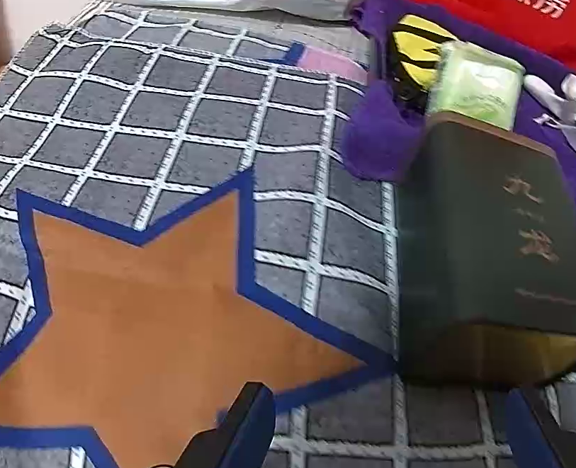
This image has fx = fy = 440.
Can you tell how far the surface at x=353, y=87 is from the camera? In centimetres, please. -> 29.6 centimetres.
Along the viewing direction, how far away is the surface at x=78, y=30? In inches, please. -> 11.2 inches.
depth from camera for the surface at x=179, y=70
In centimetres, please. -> 27.8 centimetres.
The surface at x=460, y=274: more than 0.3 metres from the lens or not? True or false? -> False.
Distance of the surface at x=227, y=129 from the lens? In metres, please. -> 0.251 metres.
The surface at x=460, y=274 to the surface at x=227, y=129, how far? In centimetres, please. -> 16.4 centimetres.
